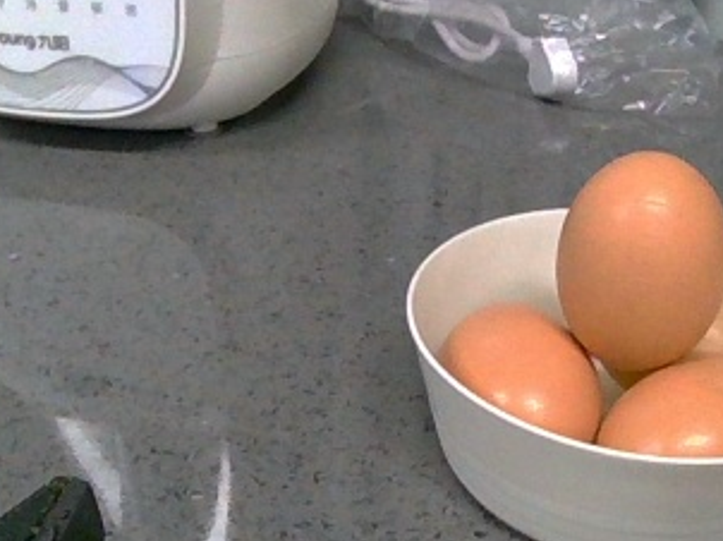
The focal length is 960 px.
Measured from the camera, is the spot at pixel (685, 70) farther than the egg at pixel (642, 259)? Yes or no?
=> Yes.
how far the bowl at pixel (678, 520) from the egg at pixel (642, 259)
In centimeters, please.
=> 6.0 centimeters.
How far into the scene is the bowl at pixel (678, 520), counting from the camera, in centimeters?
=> 20.7 centimeters.
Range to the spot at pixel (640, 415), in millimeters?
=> 223 millimeters.
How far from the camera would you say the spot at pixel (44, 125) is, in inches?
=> 19.2 inches.
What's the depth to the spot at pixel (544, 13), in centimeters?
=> 52.2 centimeters.
